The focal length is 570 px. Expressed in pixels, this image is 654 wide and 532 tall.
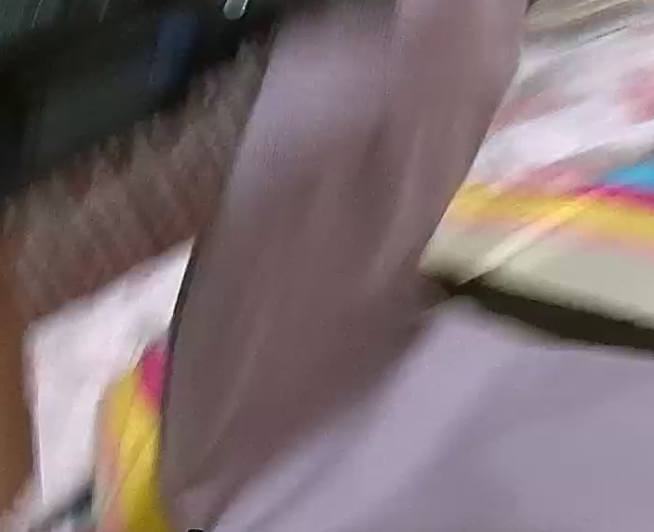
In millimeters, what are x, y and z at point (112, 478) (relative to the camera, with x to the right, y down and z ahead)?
(-174, 154, 405)

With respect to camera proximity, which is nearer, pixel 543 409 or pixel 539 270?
pixel 543 409

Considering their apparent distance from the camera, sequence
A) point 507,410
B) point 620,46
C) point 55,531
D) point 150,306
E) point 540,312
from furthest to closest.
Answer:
point 620,46 > point 150,306 > point 55,531 > point 540,312 > point 507,410

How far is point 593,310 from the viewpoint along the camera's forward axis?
0.987 ft

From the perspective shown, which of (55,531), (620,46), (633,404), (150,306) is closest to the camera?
(633,404)

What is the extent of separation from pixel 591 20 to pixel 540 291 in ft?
3.449

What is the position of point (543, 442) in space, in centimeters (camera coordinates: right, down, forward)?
(9.3, 7.5, 22.5)

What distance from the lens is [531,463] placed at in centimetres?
21.8

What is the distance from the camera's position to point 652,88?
3.012 ft

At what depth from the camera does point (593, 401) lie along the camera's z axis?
0.233 meters

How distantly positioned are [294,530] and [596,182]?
38.6 centimetres

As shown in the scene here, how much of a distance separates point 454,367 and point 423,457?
62 mm

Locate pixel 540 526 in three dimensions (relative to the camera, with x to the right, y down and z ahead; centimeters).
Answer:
(7.9, 9.7, 18.9)

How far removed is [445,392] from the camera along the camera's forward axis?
28.5 cm

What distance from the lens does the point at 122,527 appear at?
33.1 centimetres

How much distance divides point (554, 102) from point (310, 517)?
3.569 feet

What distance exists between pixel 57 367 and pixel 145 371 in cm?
38.4

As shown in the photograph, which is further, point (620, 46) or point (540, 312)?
point (620, 46)

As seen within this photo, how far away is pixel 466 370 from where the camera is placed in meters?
0.293

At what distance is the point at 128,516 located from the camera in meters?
0.339

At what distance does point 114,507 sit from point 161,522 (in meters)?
0.076

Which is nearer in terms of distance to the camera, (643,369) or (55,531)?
(643,369)

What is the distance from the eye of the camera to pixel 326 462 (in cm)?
27.4
